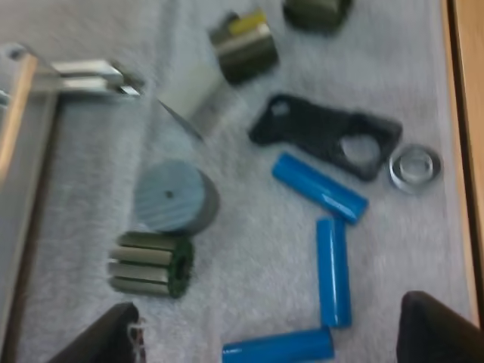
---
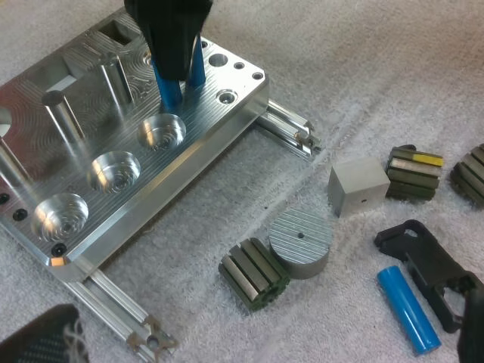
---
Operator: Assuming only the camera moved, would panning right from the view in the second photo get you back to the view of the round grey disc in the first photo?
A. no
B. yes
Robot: B. yes
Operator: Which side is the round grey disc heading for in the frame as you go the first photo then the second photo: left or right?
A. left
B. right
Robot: B. right
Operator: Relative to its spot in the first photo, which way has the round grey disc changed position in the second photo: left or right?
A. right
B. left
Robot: A. right
